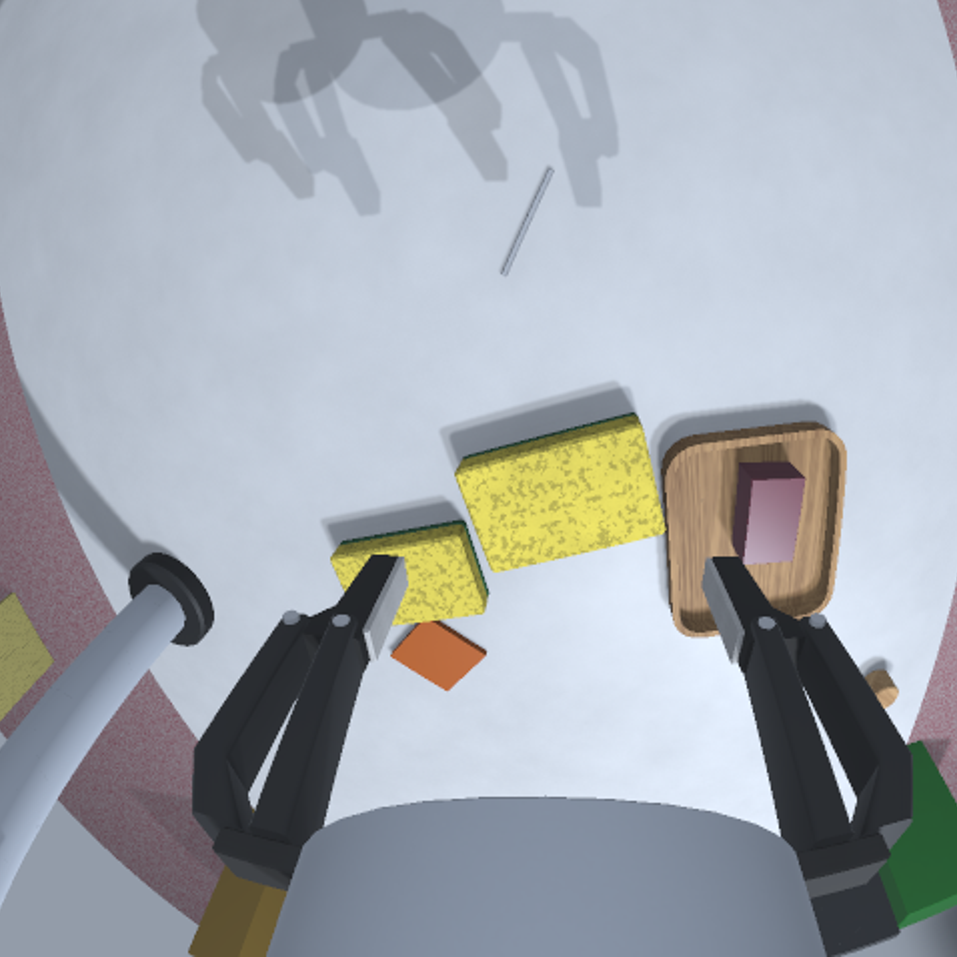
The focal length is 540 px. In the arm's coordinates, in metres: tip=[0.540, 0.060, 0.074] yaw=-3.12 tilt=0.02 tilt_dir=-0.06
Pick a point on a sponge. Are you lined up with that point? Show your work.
Sponge: at (561, 493)
Going straight down, the gripper lands at: (561, 416)
Gap right in the image ~ 0.000 m
Gap up in the image ~ -0.039 m
Image right, in the arm's axes = (cos(yaw), sin(yaw)) = (cos(-3.12), sin(-3.12)) = (-1.000, -0.022)
Image up, in the arm's axes = (-sin(yaw), cos(yaw)) = (0.022, -1.000)
Move = gap right * image right + gap up * image up = 0.000 * (-1.000, -0.022) + (-0.039) * (0.022, -1.000) = (-0.001, 0.039) m
New position = tip + move = (0.540, 0.060) + (-0.001, 0.039) = (0.539, 0.099) m
Distance to move = sqrt((-0.001)**2 + 0.039**2) = 0.039 m
Lined up (within 0.02 m)? 0.039 >= 0.02, so no
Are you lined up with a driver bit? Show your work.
Driver bit: at (527, 221)
Going straight down, the gripper lands at: (561, 416)
Gap right in the image ~ -0.020 m
Gap up in the image ~ 0.115 m
Image right, in the arm's axes = (cos(yaw), sin(yaw)) = (cos(-3.12), sin(-3.12)) = (-1.000, -0.022)
Image up, in the arm's axes = (-sin(yaw), cos(yaw)) = (0.022, -1.000)
Move = gap right * image right + gap up * image up = -0.020 * (-1.000, -0.022) + 0.115 * (0.022, -1.000) = (0.023, -0.115) m
New position = tip + move = (0.540, 0.060) + (0.023, -0.115) = (0.563, -0.055) m
Distance to move = sqrt(0.023**2 + (-0.115)**2) = 0.117 m
Lined up (within 0.02 m)? 0.117 >= 0.02, so no
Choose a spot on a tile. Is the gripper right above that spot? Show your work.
Tile: at (439, 653)
Going straight down, the gripper lands at: (561, 416)
Gap right in the image ~ -0.093 m
Gap up in the image ~ -0.185 m
Image right, in the arm's axes = (cos(yaw), sin(yaw)) = (cos(-3.12), sin(-3.12)) = (-1.000, -0.022)
Image up, in the arm's axes = (-sin(yaw), cos(yaw)) = (0.022, -1.000)
Move = gap right * image right + gap up * image up = -0.093 * (-1.000, -0.022) + (-0.185) * (0.022, -1.000) = (0.089, 0.187) m
New position = tip + move = (0.540, 0.060) + (0.089, 0.187) = (0.629, 0.247) m
Distance to move = sqrt(0.089**2 + 0.187**2) = 0.207 m
Lined up (within 0.02 m)? 0.207 >= 0.02, so no
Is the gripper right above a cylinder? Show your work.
Cylinder: at (883, 687)
Going straight down, the gripper lands at: (561, 416)
Gap right in the image ~ 0.281 m
Gap up in the image ~ -0.225 m
Image right, in the arm's axes = (cos(yaw), sin(yaw)) = (cos(-3.12), sin(-3.12)) = (-1.000, -0.022)
Image up, in the arm's axes = (-sin(yaw), cos(yaw)) = (0.022, -1.000)
Move = gap right * image right + gap up * image up = 0.281 * (-1.000, -0.022) + (-0.225) * (0.022, -1.000) = (-0.286, 0.219) m
New position = tip + move = (0.540, 0.060) + (-0.286, 0.219) = (0.254, 0.279) m
Distance to move = sqrt((-0.286)**2 + 0.219**2) = 0.360 m
Lined up (within 0.02 m)? 0.360 >= 0.02, so no
